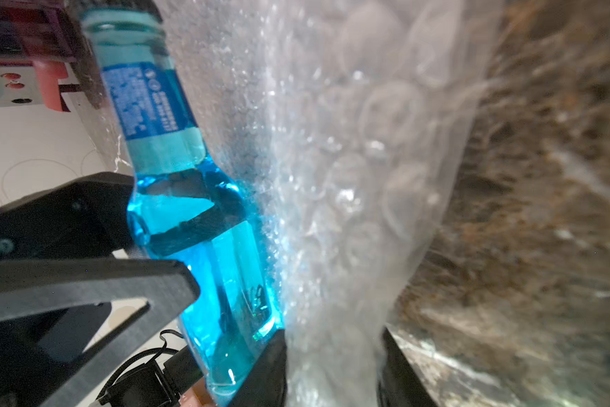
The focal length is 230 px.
Left or right of the gripper: the bottle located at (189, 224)?
=> left
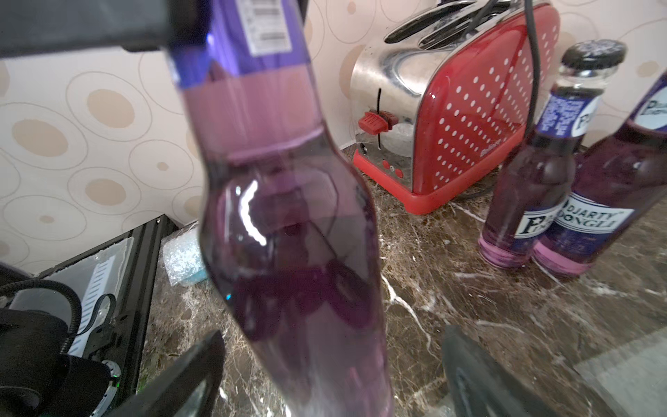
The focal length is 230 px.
Left or right of the gripper: the bubble wrap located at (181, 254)?
=> left
